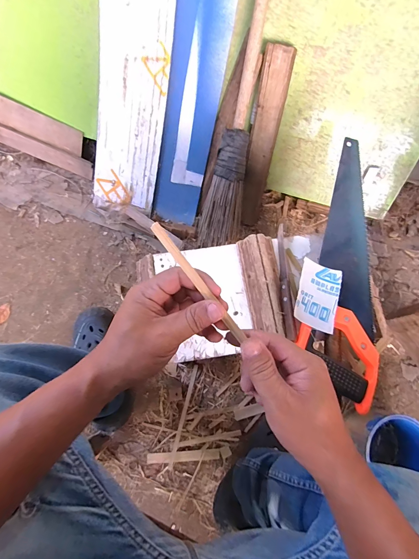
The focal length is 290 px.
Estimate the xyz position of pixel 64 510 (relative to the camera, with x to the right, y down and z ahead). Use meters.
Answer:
(-0.144, 0.229, 0.291)

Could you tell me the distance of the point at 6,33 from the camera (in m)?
0.732

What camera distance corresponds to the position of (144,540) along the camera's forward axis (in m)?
0.316

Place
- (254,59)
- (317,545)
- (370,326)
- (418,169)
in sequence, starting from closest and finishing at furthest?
(317,545) → (370,326) → (254,59) → (418,169)

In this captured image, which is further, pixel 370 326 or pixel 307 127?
pixel 307 127

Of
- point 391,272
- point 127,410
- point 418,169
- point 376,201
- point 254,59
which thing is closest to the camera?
point 254,59

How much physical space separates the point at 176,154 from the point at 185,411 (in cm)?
63.4

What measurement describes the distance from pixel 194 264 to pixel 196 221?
347mm

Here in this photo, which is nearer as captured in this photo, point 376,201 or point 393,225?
point 376,201

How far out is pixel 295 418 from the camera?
0.748 feet

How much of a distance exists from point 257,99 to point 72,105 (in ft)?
1.608

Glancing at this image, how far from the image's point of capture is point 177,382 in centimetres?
71.2

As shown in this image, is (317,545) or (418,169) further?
(418,169)

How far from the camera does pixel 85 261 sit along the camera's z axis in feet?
2.609

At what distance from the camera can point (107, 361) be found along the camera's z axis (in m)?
0.246

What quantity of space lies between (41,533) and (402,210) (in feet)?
3.295

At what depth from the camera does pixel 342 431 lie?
229mm

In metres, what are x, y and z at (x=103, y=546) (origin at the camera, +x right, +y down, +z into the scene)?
(-0.107, 0.271, 0.297)

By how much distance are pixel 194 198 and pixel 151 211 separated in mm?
124

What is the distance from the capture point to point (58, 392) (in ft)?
0.793

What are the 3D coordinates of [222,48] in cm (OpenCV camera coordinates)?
(2.8, -49.5, 62.7)

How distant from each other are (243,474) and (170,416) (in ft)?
0.707

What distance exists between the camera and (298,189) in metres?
0.750
